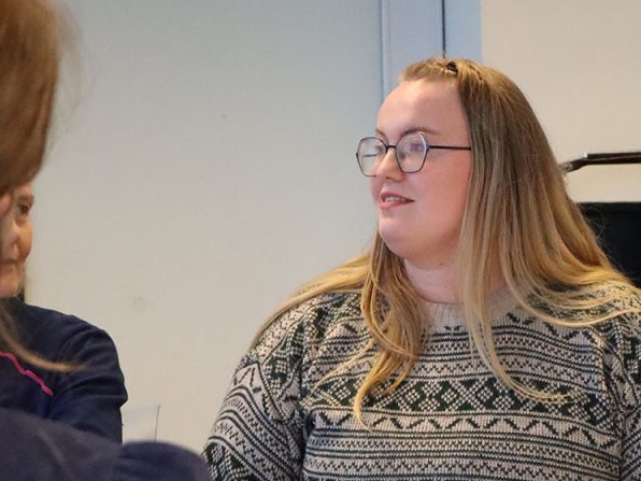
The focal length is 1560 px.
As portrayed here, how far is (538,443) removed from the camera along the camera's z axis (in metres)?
2.25

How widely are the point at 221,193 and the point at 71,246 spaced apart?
42cm

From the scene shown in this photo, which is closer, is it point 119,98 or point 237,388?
point 237,388

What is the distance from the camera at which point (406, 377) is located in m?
2.35

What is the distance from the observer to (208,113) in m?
4.23

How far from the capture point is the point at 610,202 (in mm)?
3314

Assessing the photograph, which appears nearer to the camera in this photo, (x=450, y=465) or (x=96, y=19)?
(x=450, y=465)

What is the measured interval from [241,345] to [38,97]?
10.4 ft

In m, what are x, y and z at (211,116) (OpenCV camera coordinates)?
(-0.29, -0.33, 4.23)

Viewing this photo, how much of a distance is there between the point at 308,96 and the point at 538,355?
2021 millimetres

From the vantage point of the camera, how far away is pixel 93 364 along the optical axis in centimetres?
222

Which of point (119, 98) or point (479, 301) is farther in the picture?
point (119, 98)

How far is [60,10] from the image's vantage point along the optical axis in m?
1.15

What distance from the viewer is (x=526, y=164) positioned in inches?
97.6

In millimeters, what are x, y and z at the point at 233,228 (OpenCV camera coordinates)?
(-232, -32, 4223)

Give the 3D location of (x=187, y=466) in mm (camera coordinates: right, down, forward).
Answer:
(-84, 143, 992)

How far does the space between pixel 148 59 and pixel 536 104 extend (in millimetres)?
1206

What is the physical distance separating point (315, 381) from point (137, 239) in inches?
75.2

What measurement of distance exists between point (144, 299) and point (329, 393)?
6.31 ft

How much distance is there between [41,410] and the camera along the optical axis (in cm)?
220

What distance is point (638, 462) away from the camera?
2.26 metres
